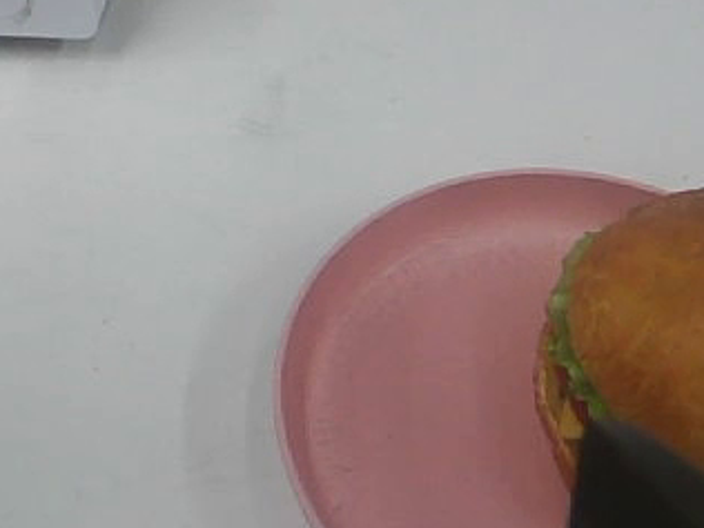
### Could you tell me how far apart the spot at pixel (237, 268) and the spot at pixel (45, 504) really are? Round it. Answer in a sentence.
Measured point to point, the spot at pixel (237, 268) and the spot at pixel (45, 504) are 12 centimetres apart.

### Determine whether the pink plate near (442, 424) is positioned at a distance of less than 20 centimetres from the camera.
No

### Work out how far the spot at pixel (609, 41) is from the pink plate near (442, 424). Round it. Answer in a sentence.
The distance from the spot at pixel (609, 41) to the pink plate near (442, 424) is 24 centimetres.

